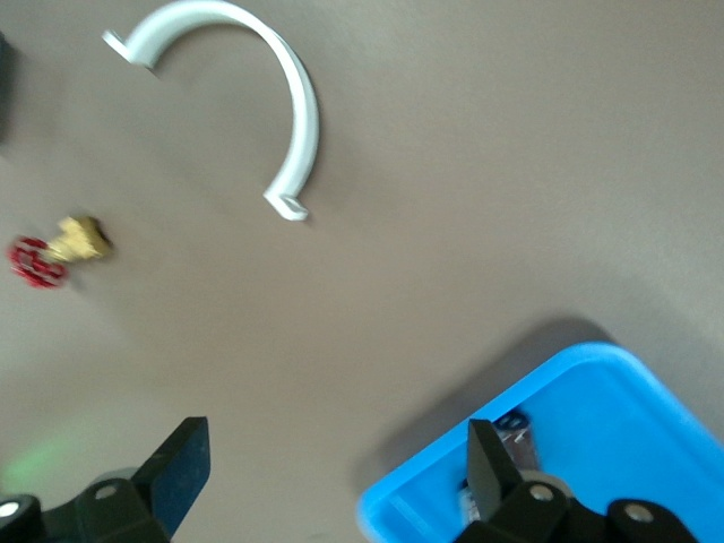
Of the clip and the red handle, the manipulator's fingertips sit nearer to the clip.
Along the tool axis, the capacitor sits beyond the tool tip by 15.8 cm.
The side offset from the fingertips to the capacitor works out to 12.2 cm to the right.
